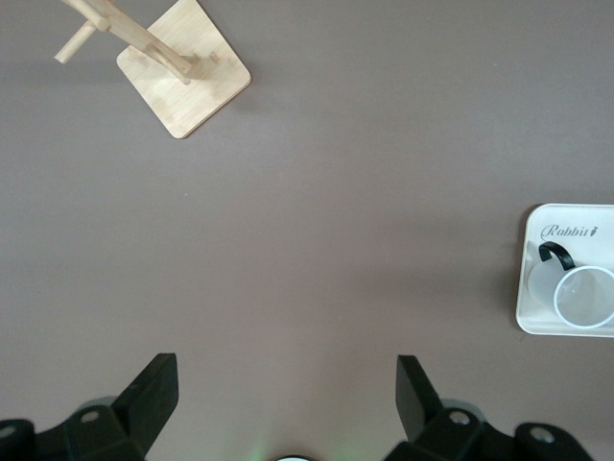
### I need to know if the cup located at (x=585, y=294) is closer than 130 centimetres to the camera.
Yes.

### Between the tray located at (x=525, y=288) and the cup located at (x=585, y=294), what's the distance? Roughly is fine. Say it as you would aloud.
Nine centimetres.

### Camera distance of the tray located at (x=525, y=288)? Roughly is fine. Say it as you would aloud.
Sixty-two centimetres.

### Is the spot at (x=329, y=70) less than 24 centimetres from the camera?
No.

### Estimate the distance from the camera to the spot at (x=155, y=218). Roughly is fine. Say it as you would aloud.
Sixty-four centimetres.

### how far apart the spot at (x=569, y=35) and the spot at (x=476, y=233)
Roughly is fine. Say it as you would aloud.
Thirty-three centimetres.

